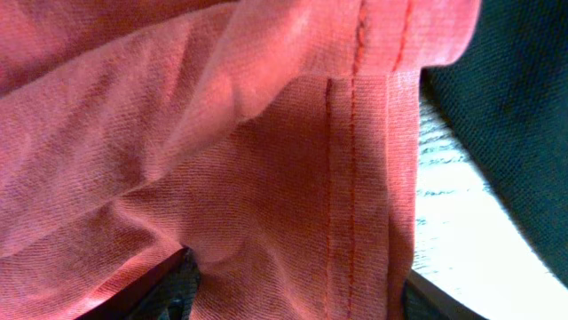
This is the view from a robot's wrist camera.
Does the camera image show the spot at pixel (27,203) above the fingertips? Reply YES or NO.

YES

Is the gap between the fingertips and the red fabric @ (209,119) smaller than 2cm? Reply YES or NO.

NO

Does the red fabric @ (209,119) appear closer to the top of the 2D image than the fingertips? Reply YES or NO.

YES

